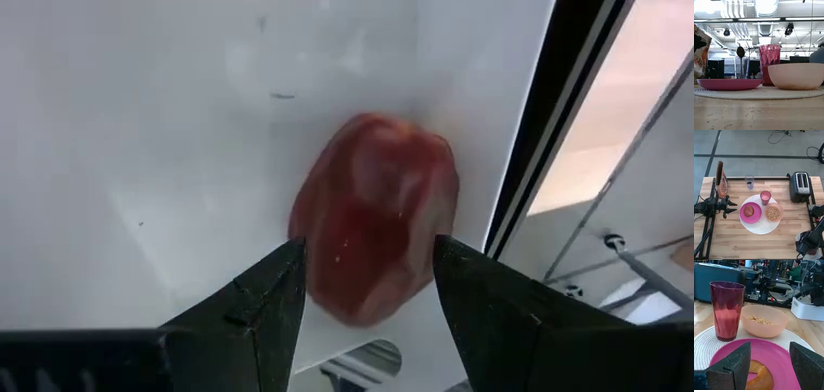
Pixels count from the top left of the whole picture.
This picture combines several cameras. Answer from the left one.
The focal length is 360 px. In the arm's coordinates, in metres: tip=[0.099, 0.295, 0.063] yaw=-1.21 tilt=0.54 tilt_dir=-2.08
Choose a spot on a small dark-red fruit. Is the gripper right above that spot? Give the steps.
Small dark-red fruit: pixel (377, 213)
Where the gripper would land: (314, 141)
Gap right in the picture: about 0.007 m
Gap up in the picture: about -0.001 m
Picture right, in the arm's axes = (cos(yaw), sin(yaw)) = (cos(-1.21), sin(-1.21)) = (0.353, -0.936)
Picture up, in the arm's axes = (-sin(yaw), cos(yaw)) = (0.936, 0.353)
Move = gap right * picture right + gap up * picture up = 0.007 * (0.353, -0.936) + (-0.001) * (0.936, 0.353) = (0.002, -0.007) m
Goal = tip + move = (0.099, 0.295) + (0.002, -0.007) = (0.101, 0.288) m
Distance to move = sqrt(0.002^2 + (-0.007)^2) = 0.007 m
Lined up (within 0.02 m)? 0.007 < 0.02, so yes
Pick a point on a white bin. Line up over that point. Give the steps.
White bin: pixel (162, 141)
Where the gripper would land: (314, 141)
Gap right in the picture: about -0.057 m
Gap up in the picture: about 0.013 m
Picture right, in the arm's axes = (cos(yaw), sin(yaw)) = (cos(-1.21), sin(-1.21)) = (0.353, -0.936)
Picture up, in the arm's axes = (-sin(yaw), cos(yaw)) = (0.936, 0.353)
Move = gap right * picture right + gap up * picture up = -0.057 * (0.353, -0.936) + 0.013 * (0.936, 0.353) = (-0.008, 0.058) m
Goal = tip + move = (0.099, 0.295) + (-0.008, 0.058) = (0.091, 0.353) m
Distance to move = sqrt((-0.008)^2 + 0.058^2) = 0.059 m
Lined up before moving (within 0.02 m)? 0.059 >= 0.02, so no
